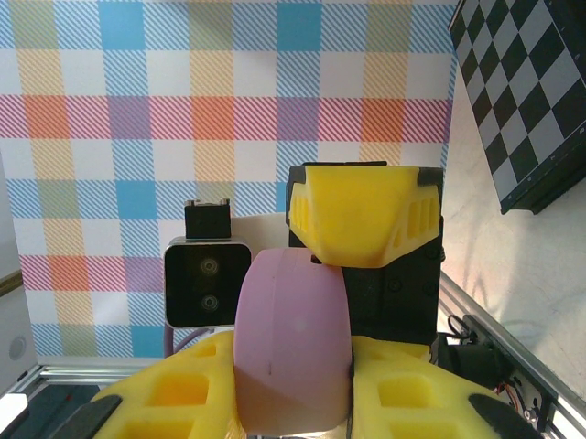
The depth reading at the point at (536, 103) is 0.383 m.
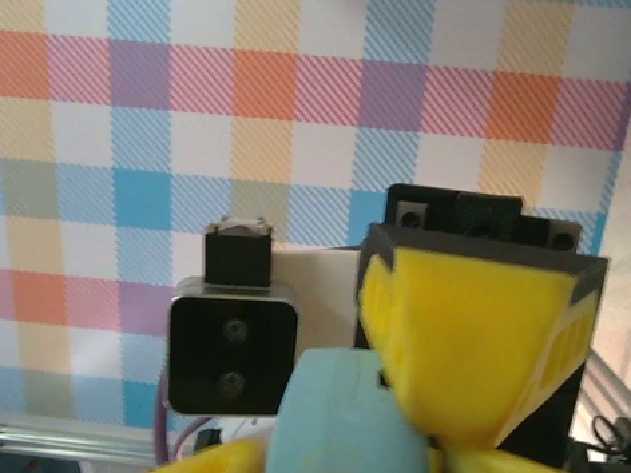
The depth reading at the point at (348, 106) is 0.727 m.
